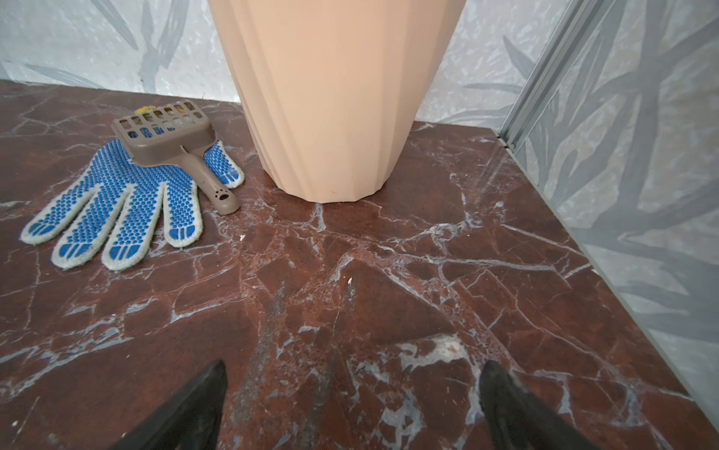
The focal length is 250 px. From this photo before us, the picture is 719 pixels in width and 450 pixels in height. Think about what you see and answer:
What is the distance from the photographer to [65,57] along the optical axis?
365 mm

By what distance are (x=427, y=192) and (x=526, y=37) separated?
0.931 feet

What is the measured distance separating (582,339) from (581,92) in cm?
32.3

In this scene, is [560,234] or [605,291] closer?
[605,291]

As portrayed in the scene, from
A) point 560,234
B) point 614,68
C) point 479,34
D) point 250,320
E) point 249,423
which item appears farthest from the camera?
point 479,34

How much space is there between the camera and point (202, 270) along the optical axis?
7.92 inches

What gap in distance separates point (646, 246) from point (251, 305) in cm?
40.3

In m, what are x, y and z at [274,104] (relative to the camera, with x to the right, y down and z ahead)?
(-0.055, -0.083, 0.184)

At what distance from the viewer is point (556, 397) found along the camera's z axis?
6.80 inches

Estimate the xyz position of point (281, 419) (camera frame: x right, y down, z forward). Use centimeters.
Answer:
(-4.0, 10.5, 14.8)

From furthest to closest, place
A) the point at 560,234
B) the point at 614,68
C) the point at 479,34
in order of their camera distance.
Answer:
the point at 479,34
the point at 614,68
the point at 560,234

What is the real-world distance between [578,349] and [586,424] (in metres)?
0.050

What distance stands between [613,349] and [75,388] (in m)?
0.368

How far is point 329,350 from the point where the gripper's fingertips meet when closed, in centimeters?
8.7

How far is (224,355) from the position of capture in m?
0.165

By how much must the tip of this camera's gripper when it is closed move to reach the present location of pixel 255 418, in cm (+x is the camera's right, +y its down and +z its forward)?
(-5.3, 5.3, 5.2)

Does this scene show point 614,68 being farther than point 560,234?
Yes

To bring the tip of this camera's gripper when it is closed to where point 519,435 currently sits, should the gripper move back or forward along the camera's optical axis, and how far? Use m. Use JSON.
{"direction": "back", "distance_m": 0.020}

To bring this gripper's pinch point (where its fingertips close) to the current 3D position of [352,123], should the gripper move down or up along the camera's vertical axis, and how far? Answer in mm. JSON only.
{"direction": "up", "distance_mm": 121}

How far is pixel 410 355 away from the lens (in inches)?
7.04

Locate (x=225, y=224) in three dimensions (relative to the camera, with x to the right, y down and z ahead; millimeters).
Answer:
(-114, -2, 233)

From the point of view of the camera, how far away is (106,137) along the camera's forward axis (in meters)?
0.293

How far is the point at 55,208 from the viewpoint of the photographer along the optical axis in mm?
216

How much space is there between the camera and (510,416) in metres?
0.076

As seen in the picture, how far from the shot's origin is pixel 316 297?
198 millimetres

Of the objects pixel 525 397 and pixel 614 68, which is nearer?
pixel 525 397

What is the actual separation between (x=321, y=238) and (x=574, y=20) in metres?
0.438
